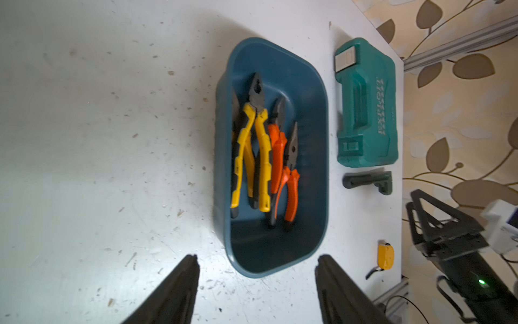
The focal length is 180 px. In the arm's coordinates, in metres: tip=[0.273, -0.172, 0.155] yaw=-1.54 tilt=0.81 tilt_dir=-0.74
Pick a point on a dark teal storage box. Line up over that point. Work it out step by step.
Dark teal storage box: pixel (297, 80)
Where the gripper would land: (185, 215)
Error right in the image ≈ 0.141 m
Error up in the image ≈ 0.175 m
Image right, in the arm's axes = (cos(yaw), sin(yaw)) = (cos(-1.54), sin(-1.54)) = (0.031, -1.000)
Image up, in the arm's axes = (-sin(yaw), cos(yaw)) = (1.000, 0.031)
Move = error right × image right + error up × image up = 0.141 × (0.031, -1.000) + 0.175 × (1.000, 0.031) = (0.179, -0.136) m
Target = tip + move = (0.273, -0.172) + (0.179, -0.136) = (0.452, -0.308) m
Length of the move = √(0.179² + (-0.136)²) = 0.225 m
Lined up before the move (within 0.02 m)? 0.225 ≥ 0.02, so no
